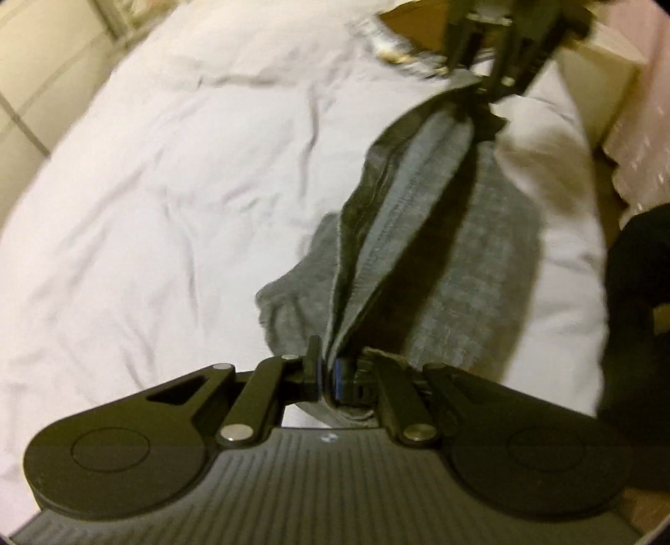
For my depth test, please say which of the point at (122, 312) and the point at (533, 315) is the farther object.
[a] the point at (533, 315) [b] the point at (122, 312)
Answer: [b] the point at (122, 312)
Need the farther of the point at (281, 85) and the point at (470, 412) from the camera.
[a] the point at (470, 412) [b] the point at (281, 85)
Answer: [b] the point at (281, 85)
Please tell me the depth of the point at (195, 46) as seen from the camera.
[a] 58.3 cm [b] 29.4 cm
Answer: [a] 58.3 cm
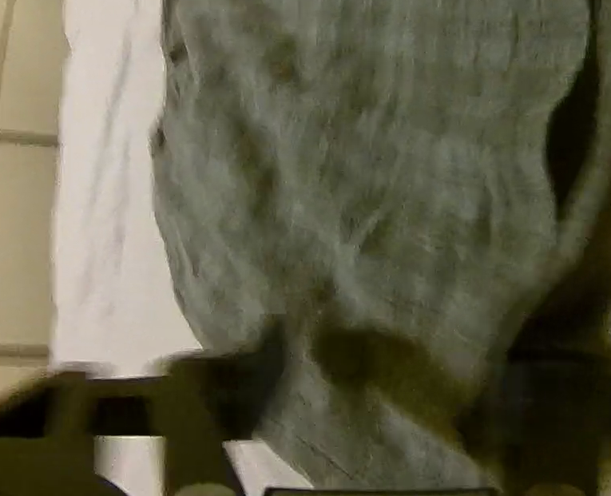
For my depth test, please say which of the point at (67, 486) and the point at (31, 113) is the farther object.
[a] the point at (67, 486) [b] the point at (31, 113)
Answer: [b] the point at (31, 113)
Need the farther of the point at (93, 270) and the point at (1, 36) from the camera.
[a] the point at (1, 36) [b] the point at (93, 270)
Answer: [a] the point at (1, 36)
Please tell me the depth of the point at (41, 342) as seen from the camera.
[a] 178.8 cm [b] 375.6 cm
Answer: [a] 178.8 cm
